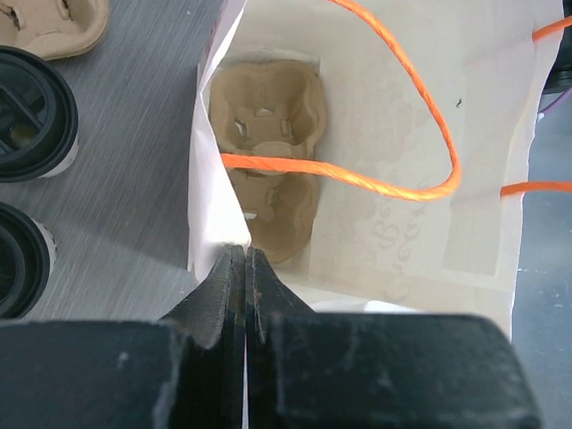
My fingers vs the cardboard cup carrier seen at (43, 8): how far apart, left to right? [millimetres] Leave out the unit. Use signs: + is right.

-180

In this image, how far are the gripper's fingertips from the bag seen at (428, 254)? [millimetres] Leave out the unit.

133

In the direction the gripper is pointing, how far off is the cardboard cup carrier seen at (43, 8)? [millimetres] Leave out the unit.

275

